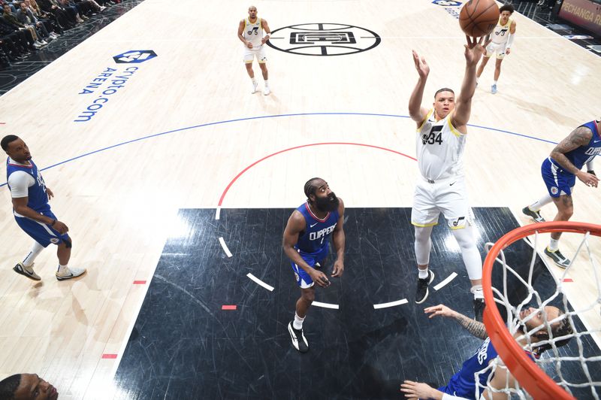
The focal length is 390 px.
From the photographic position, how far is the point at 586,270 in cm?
447

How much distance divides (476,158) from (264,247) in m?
3.97

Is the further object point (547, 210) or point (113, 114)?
point (113, 114)

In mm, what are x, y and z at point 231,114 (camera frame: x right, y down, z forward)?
(-1406, -1726, 7891)

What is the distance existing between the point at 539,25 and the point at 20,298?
601 inches

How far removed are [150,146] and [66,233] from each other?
3000mm

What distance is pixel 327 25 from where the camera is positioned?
12.6 m

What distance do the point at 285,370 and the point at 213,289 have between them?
1271 millimetres

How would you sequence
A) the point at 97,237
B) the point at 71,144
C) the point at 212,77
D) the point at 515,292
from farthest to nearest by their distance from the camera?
the point at 212,77
the point at 71,144
the point at 97,237
the point at 515,292

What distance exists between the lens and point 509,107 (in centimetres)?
789

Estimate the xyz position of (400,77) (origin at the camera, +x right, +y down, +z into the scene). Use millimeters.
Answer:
(2398, -2959, 9391)

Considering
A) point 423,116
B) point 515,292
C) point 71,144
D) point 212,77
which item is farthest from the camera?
point 212,77

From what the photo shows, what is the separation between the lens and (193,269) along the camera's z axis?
4574 mm

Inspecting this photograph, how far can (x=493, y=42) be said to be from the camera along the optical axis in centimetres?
806

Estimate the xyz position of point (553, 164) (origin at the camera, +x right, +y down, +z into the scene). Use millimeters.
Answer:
(2801, -395, 4320)

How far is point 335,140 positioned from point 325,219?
3.85 metres

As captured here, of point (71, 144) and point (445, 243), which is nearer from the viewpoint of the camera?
point (445, 243)

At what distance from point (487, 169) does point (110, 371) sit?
18.9ft

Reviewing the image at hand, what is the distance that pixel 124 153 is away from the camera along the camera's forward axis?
6816 mm

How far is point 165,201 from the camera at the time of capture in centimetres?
568

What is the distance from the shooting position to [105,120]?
25.6 ft

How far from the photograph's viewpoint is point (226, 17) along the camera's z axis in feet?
45.5

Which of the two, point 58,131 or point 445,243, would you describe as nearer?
point 445,243
